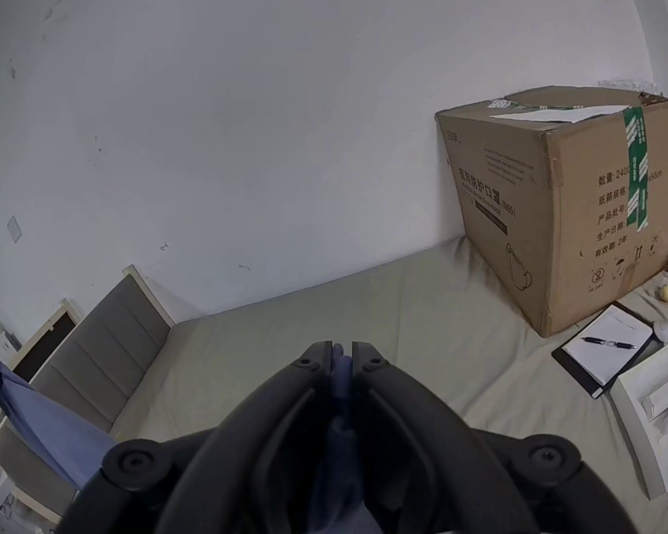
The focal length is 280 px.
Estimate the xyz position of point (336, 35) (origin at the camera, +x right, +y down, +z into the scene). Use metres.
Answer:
(0.005, -0.751, 0.711)

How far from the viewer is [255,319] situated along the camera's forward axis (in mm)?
1121

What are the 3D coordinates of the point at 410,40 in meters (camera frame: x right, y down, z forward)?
(0.255, -0.739, 0.708)

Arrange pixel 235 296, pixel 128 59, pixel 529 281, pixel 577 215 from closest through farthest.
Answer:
pixel 577 215 → pixel 529 281 → pixel 128 59 → pixel 235 296

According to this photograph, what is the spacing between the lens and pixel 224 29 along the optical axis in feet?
2.25

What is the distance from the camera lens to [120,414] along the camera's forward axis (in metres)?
0.84

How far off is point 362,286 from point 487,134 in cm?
67.7

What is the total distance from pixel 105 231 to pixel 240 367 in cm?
97.6

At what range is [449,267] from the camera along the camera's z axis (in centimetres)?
94.0

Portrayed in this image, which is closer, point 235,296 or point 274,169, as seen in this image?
point 274,169

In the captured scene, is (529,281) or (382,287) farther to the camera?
(382,287)

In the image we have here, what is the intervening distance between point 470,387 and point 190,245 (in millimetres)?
1148

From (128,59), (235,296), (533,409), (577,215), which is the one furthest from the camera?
(235,296)

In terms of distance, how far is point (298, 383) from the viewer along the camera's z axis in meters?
0.09

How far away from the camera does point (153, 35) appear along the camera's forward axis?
0.67 m

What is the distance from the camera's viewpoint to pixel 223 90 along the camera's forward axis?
808mm

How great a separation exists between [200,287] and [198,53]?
3.286 ft

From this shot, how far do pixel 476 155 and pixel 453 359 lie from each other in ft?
1.76

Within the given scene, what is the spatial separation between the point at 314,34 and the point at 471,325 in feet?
3.34

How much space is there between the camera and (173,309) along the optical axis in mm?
1329

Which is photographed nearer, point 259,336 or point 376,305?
point 376,305

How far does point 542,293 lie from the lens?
1.713ft

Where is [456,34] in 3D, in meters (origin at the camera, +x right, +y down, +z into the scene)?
(0.425, -0.777, 0.677)
